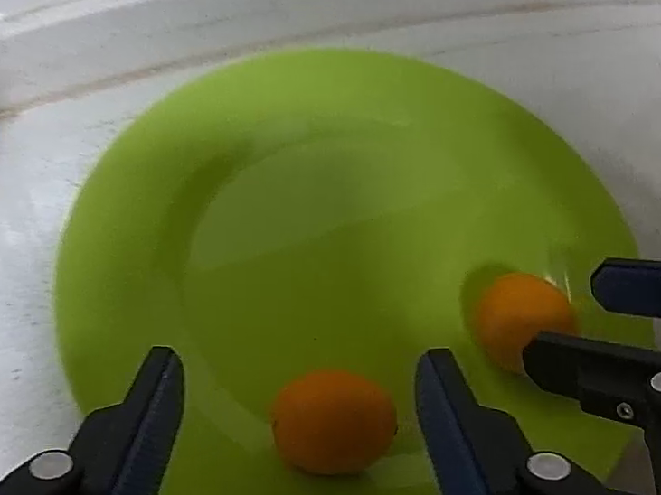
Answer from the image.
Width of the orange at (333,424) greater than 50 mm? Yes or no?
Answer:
No.
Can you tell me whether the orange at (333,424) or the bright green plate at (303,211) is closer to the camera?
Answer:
It looks like the orange is nearer.
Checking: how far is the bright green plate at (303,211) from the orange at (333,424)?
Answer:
Roughly 9.3 cm.
